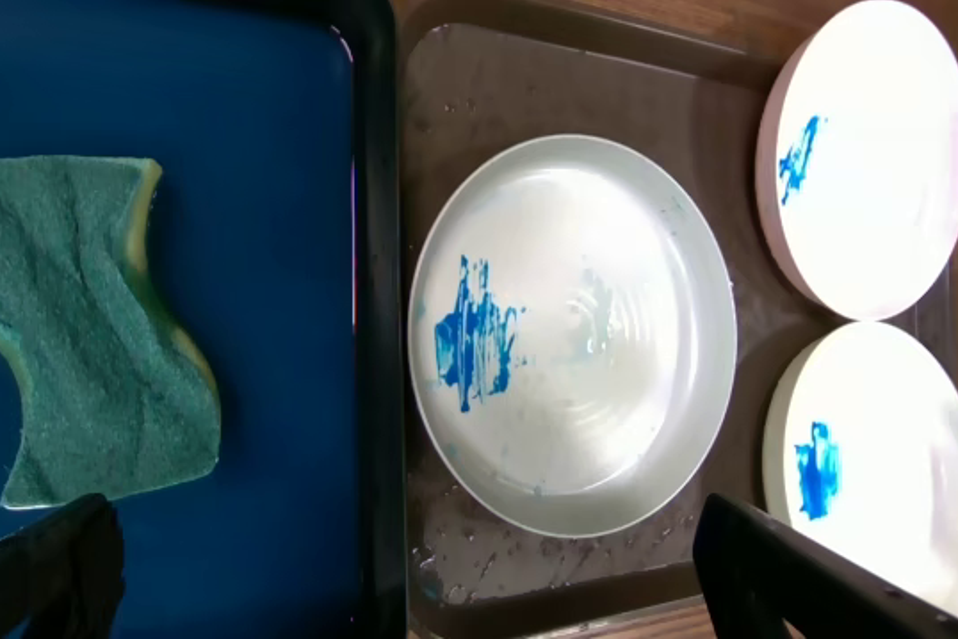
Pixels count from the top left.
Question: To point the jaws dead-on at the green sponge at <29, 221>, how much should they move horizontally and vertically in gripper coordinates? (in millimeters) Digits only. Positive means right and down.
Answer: -118, -21

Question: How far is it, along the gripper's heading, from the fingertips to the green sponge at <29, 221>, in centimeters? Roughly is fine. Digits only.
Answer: 10

